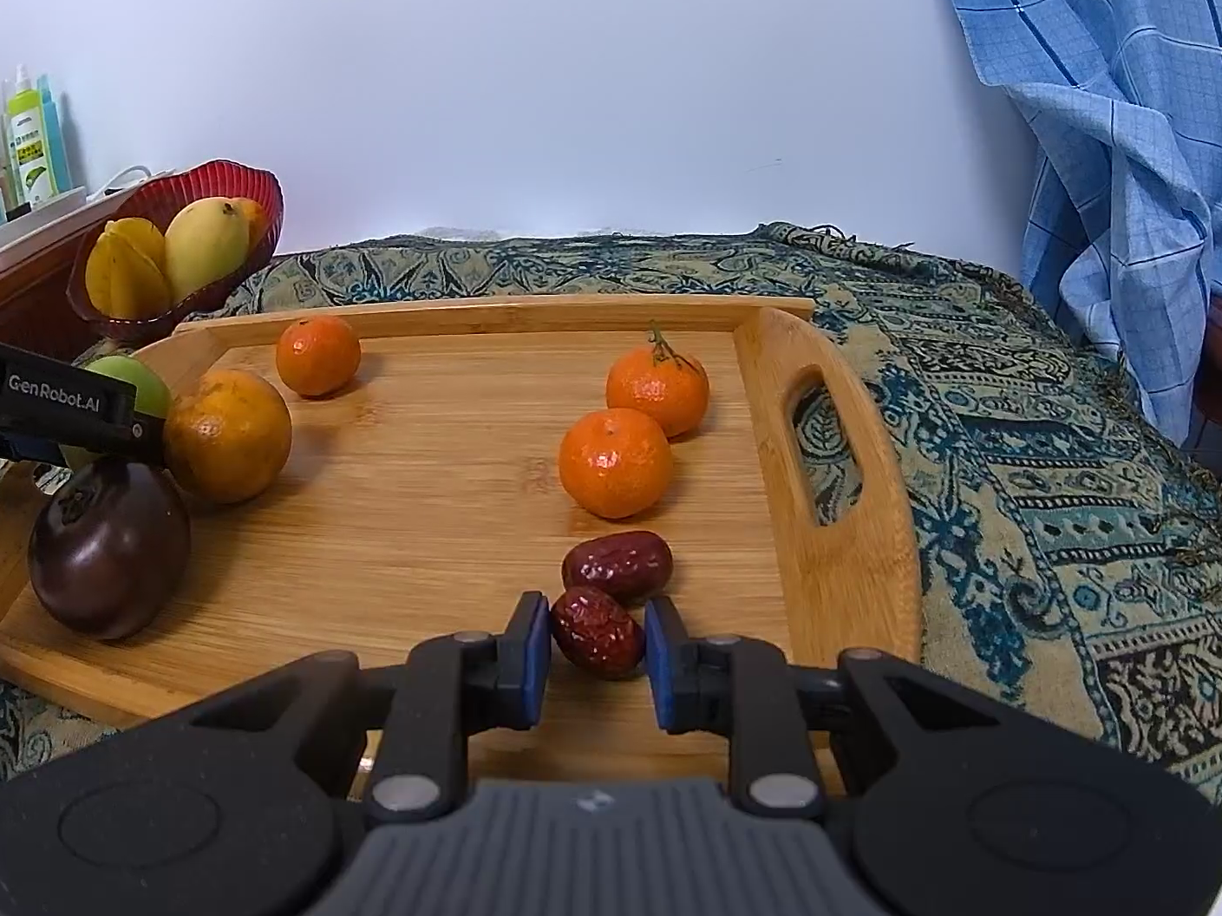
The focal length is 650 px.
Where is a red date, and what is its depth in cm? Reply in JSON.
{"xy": [597, 632], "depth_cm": 15.6}
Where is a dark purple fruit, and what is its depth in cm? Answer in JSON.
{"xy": [109, 547], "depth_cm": 15.5}
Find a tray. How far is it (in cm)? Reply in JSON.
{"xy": [519, 307], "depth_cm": 32.4}
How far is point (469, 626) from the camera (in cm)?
18.1
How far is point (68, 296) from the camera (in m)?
0.41
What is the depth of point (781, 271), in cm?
44.7
